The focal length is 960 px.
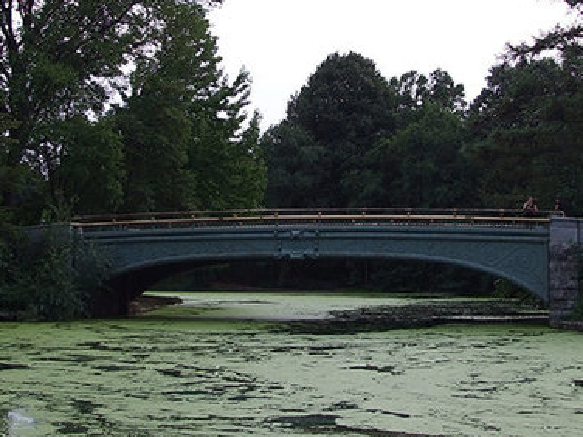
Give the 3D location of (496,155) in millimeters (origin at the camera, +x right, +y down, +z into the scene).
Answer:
(6562, -2007, 30372)

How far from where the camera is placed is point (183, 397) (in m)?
9.52

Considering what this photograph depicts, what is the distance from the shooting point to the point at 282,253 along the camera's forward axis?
77.9 ft

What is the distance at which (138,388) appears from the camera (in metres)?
10.3

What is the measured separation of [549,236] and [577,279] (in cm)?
113

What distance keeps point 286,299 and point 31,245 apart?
1614 cm

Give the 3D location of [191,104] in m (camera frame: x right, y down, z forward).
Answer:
(-3.39, -3.88, 32.58)

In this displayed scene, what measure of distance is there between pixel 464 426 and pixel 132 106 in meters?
22.3

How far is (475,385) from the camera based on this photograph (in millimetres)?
10542

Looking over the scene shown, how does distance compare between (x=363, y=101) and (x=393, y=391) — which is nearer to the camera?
(x=393, y=391)

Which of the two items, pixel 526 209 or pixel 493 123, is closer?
pixel 526 209

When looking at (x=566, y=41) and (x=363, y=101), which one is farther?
(x=363, y=101)

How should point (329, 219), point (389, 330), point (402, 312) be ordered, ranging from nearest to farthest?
point (389, 330) < point (329, 219) < point (402, 312)

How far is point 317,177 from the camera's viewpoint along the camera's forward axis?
181 ft

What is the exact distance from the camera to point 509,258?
849 inches

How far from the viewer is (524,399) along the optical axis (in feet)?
30.9

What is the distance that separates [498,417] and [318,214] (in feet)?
53.5

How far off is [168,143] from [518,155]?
1082 centimetres

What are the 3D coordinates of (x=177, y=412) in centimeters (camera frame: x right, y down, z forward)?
(-100, 171, 853)

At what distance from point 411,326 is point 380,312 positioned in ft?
23.5

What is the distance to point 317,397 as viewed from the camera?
9.61 metres

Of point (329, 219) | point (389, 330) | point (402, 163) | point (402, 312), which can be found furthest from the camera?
point (402, 163)

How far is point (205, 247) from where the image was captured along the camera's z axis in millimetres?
24093
